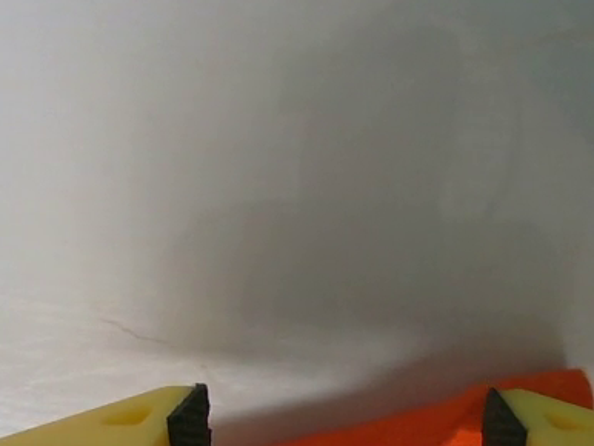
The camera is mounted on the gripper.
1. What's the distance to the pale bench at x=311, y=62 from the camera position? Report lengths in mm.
96 mm
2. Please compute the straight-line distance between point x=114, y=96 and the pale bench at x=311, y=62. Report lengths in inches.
1.3 in
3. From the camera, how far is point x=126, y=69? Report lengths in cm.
10.0 cm
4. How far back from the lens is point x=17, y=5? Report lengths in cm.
9.9 cm
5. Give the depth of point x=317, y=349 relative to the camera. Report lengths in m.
0.107 m
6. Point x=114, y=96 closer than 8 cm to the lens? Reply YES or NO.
NO
